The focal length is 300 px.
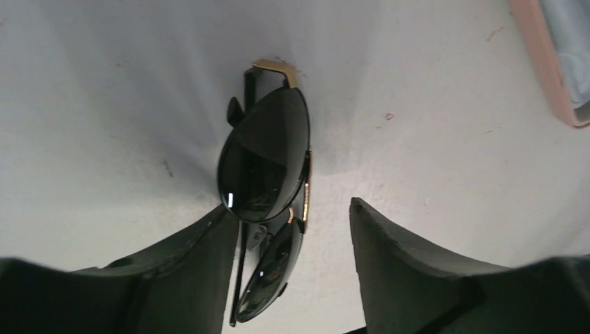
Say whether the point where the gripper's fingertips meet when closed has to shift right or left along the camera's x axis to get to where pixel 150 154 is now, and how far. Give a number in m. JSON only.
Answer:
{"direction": "left", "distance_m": 0.058}

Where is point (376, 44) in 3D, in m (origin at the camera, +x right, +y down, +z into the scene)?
(0.033, -0.051, 0.121)

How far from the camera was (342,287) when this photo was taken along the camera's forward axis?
24.2 centimetres

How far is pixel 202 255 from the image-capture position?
0.299 ft

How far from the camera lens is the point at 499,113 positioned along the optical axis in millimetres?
169

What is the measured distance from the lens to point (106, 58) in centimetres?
9.7

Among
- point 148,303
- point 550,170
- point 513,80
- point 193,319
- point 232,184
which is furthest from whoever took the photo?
point 550,170

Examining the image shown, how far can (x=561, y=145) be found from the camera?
0.21m

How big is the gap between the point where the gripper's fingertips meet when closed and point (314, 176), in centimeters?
1.9

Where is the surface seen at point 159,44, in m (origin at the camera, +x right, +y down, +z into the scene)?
(-0.046, -0.041, 0.099)

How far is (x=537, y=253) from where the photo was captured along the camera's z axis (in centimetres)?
32.5

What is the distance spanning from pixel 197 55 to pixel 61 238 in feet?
0.35

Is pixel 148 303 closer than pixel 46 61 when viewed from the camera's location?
Yes

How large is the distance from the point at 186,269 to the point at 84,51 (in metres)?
0.08

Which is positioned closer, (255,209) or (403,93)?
(255,209)

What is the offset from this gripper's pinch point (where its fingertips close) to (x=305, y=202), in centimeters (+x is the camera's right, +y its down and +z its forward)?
(0.6, 0.0, 0.9)

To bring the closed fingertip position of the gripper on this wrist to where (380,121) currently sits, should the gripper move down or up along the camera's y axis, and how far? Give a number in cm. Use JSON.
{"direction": "up", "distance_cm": 4.1}

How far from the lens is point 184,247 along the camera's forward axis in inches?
3.33

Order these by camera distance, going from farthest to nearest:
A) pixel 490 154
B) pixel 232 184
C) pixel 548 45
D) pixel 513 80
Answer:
pixel 490 154 → pixel 513 80 → pixel 548 45 → pixel 232 184

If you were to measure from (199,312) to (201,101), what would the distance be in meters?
0.07

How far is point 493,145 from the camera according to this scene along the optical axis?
18.6cm

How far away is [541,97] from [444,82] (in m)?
0.07

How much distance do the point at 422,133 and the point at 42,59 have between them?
16.3 centimetres

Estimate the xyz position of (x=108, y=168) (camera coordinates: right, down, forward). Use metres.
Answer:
(-0.076, 0.000, 0.120)

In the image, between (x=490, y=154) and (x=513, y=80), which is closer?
(x=513, y=80)

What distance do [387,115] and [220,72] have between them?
0.266 ft

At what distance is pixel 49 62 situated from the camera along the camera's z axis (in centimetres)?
9.3
